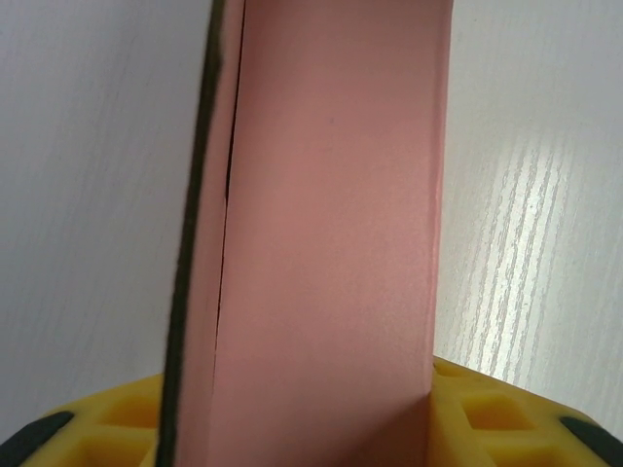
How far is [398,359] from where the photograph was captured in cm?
6.9

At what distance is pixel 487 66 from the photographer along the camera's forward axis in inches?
6.53

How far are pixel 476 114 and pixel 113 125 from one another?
0.162 meters

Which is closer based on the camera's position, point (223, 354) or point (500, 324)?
point (223, 354)

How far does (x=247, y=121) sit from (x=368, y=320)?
0.044m

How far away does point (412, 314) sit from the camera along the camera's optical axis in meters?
0.070

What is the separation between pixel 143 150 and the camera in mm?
170

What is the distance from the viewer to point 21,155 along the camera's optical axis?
0.173 metres

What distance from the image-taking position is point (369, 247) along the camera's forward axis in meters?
0.071

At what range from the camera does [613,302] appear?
0.525 ft

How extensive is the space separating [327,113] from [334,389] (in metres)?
0.051

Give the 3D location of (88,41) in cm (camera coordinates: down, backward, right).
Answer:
(-8.8, -17.4, -10.1)

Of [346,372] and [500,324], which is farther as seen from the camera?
[500,324]

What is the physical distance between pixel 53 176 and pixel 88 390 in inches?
3.83

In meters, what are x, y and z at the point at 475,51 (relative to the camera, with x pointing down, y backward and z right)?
(-0.080, -0.166, 0.073)

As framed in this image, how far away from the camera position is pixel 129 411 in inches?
2.81

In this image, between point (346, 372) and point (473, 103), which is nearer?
point (346, 372)

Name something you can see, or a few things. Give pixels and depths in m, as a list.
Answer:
- paper box (331,243): 0.071 m
